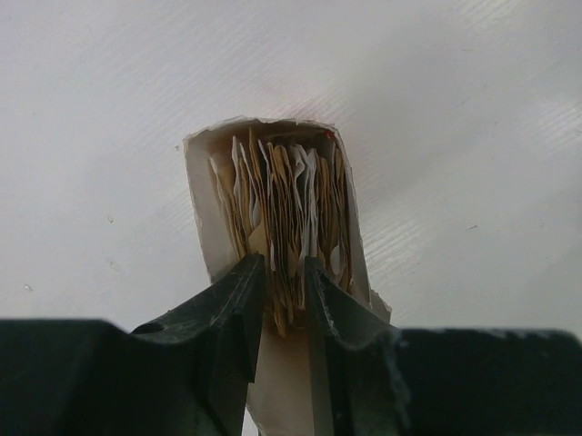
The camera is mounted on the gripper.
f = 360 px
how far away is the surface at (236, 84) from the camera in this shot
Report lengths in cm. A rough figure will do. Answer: It's 24 centimetres away.
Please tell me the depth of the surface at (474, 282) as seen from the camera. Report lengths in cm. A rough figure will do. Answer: About 27 centimetres.
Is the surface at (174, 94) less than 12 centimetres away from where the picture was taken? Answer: No.
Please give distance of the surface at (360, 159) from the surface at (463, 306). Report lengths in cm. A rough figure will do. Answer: Just about 14 centimetres.
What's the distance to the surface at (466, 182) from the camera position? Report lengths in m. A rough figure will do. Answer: Close to 0.25 metres.
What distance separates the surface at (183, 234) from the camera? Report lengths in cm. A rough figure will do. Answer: Estimated at 27 centimetres.
